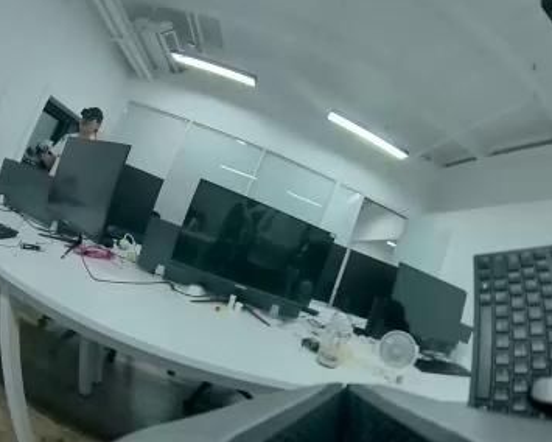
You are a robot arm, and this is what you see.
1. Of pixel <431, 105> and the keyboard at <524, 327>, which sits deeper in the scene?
Pixel <431, 105>
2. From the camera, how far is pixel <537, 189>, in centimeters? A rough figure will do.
~173 centimeters
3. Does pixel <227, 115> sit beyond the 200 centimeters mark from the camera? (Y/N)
Y
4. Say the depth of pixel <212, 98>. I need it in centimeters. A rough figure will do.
~379 centimeters
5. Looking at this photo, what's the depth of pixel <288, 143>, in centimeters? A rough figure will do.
~378 centimeters
